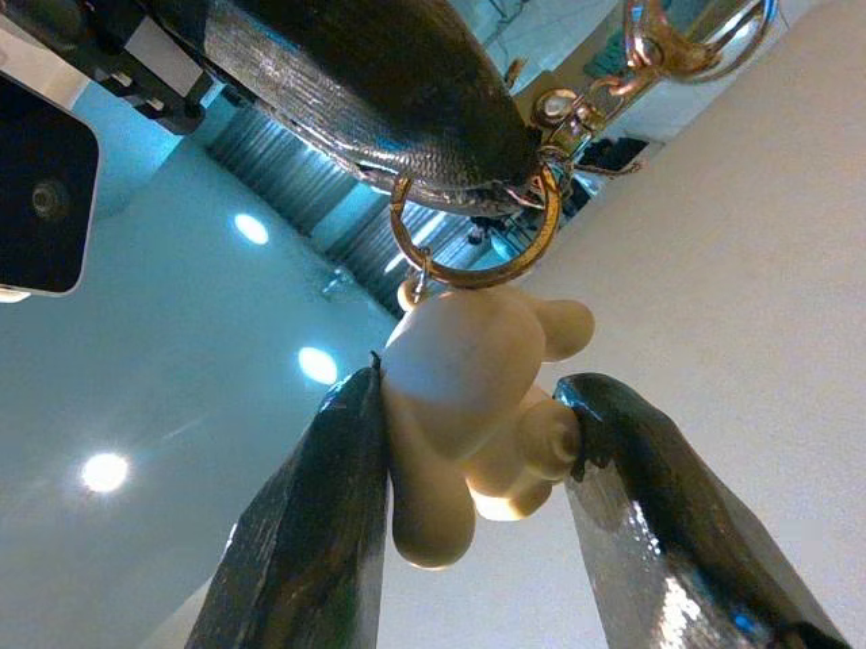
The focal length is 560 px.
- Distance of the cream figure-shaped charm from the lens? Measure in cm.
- 8.5 cm
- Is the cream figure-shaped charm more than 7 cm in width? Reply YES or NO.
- NO
